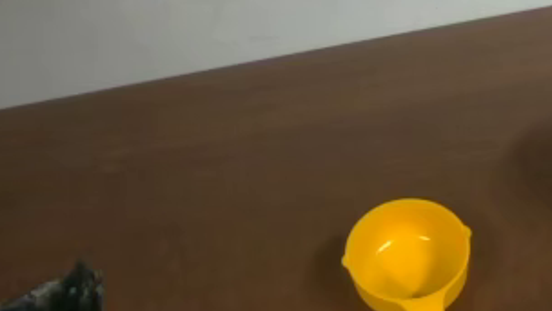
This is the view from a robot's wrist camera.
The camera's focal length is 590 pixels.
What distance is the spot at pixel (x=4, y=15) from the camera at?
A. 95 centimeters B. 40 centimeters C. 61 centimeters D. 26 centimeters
C
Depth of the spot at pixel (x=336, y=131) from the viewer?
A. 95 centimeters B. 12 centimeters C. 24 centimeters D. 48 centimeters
D
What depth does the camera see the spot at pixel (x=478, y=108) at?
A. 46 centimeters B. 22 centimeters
A
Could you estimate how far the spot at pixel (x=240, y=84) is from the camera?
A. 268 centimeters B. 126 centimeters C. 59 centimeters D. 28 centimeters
C
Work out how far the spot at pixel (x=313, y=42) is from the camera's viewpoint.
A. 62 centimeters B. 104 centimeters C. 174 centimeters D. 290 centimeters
A
